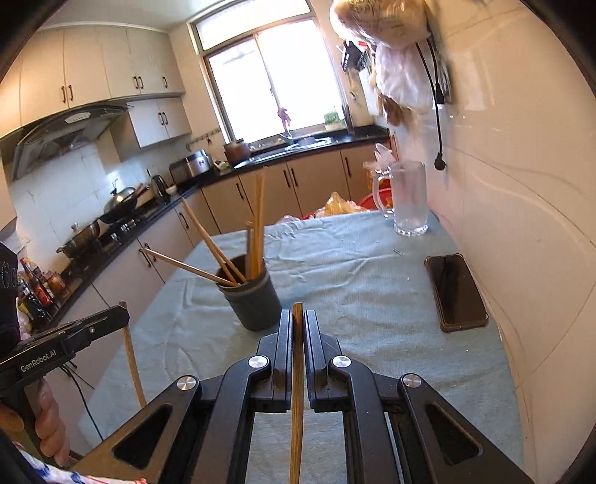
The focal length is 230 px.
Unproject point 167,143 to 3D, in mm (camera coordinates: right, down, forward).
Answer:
(-1259, -1125, 1813)

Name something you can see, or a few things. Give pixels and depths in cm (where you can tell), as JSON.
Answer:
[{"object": "dark grey holder cup", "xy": [254, 299], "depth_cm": 31.8}, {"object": "glass mug", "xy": [408, 197]}, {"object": "dark phone", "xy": [455, 292], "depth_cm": 28.6}, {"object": "blue-green cloth", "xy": [354, 282], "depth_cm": 38.8}]

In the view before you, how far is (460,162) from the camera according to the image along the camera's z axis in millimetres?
439

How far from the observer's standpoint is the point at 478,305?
250mm

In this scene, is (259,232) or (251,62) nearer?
(259,232)

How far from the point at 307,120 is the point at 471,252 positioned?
5.993 feet

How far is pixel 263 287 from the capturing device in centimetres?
32.0

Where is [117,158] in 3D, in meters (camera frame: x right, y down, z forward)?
(-1.453, -0.809, 1.330)

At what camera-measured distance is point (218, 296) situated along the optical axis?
45.7 cm

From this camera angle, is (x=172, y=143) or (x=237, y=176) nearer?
(x=237, y=176)

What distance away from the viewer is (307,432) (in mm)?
201

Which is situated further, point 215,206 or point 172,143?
point 172,143

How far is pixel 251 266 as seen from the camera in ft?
1.103

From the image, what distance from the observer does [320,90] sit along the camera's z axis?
5.268ft

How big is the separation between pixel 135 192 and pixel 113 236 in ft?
1.127

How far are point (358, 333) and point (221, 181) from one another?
5.201ft

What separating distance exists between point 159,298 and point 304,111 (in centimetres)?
192.7

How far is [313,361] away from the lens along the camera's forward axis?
7.9 centimetres
